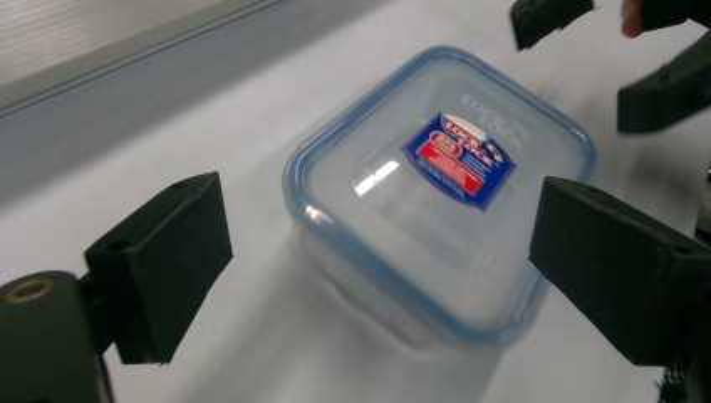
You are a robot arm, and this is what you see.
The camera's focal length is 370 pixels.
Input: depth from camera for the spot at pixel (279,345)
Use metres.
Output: 0.139 m
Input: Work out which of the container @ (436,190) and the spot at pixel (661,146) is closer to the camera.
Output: The container @ (436,190)
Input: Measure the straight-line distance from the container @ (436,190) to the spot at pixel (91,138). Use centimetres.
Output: 15.9 cm
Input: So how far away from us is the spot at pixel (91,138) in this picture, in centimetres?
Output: 16.9 cm
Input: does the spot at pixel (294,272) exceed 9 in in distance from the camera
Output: Nope
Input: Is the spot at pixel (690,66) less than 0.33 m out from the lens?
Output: Yep
